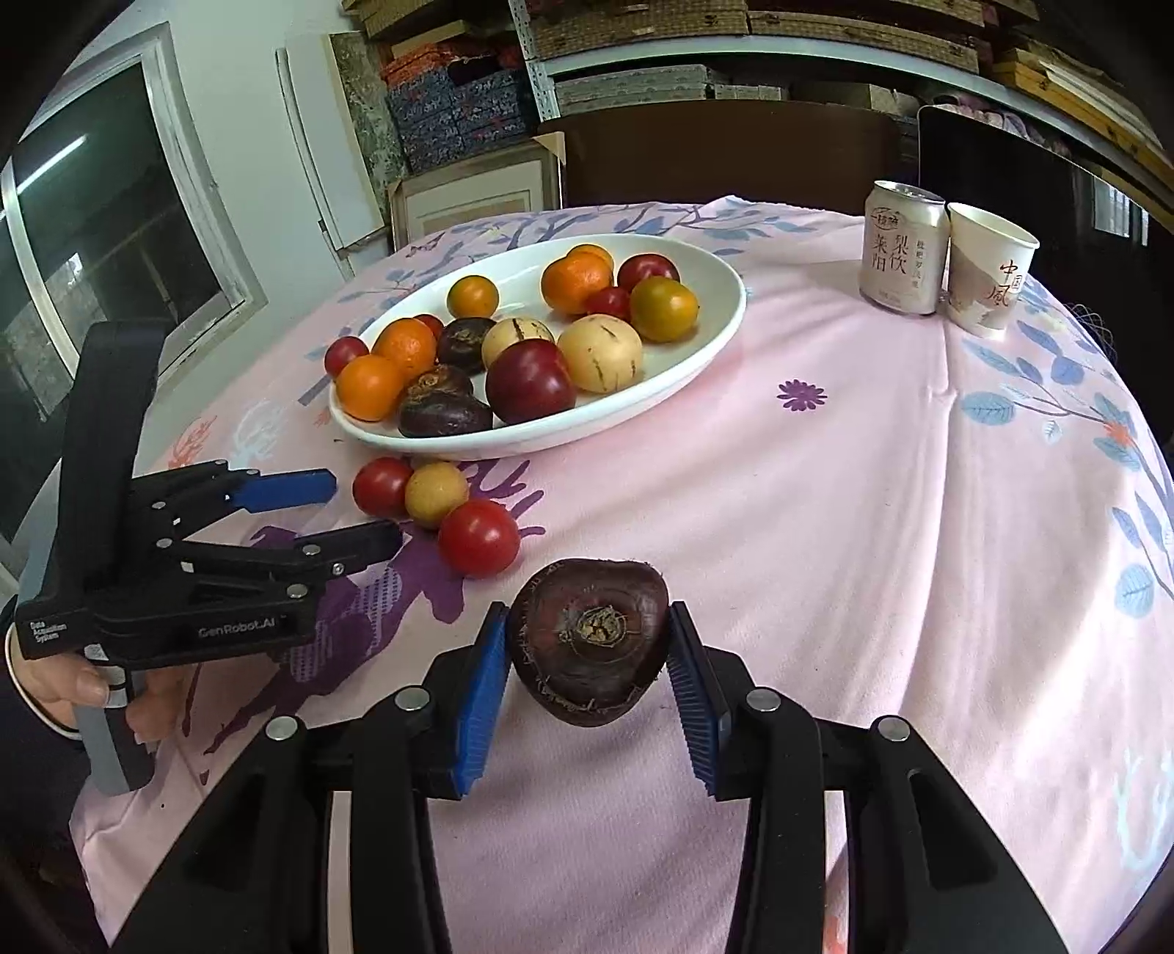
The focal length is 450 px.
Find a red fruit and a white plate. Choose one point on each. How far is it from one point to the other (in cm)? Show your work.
Red fruit: pixel (527, 382), depth ~ 18.2 cm
White plate: pixel (523, 439), depth ~ 16.9 cm
Gap in the image plane ~ 2.6 cm
Depth gap = 18.2 - 16.9 = 1.3 cm
Straight-line distance = sqrt(gap in the image plane**2 + depth gap**2) = sqrt(2.6**2 + 1.3**2) = 2.9 cm
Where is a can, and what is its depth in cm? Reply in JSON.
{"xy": [907, 223], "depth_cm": 19.5}
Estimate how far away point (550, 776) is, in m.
0.119
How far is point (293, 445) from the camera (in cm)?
27.0
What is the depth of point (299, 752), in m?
0.056
